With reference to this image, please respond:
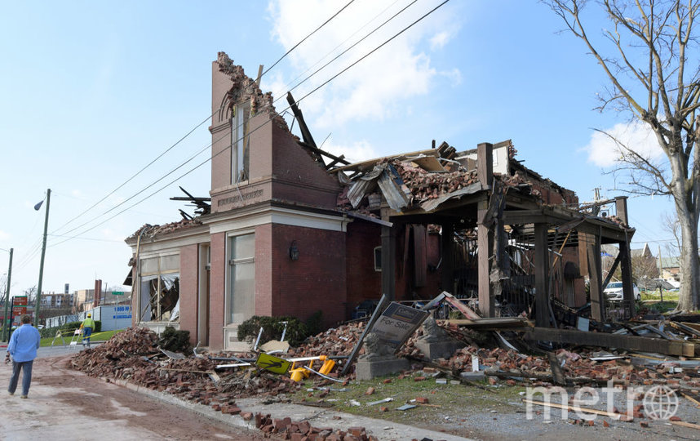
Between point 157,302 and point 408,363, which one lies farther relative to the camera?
point 157,302

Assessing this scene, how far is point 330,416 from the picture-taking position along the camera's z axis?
26.1 ft

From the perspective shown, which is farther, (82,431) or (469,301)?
(469,301)

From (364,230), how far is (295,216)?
3032 mm

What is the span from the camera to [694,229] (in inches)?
931

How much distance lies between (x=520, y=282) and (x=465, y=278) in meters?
2.22

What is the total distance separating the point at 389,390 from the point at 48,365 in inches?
529

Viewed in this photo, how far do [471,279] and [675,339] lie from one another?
625 centimetres

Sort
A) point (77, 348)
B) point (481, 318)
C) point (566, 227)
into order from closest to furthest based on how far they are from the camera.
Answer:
point (481, 318), point (566, 227), point (77, 348)

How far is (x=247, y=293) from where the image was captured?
624 inches

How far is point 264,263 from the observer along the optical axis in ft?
49.6

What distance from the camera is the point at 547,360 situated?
37.3 feet

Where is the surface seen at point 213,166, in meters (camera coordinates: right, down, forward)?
(-4.63, -1.84, 17.97)

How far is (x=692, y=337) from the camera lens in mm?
15648

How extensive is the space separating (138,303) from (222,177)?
297 inches

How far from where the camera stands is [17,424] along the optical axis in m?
8.17

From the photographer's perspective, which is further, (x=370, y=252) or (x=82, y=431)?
(x=370, y=252)

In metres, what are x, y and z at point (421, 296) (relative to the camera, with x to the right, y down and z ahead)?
(2.52, 2.69, 18.70)

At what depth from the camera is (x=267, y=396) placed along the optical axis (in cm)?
987

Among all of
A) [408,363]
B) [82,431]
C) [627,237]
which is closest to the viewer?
[82,431]

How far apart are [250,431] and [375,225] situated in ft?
35.8

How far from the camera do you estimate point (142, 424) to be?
27.2ft

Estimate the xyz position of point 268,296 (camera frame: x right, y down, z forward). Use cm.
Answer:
(-230, 212, 1488)
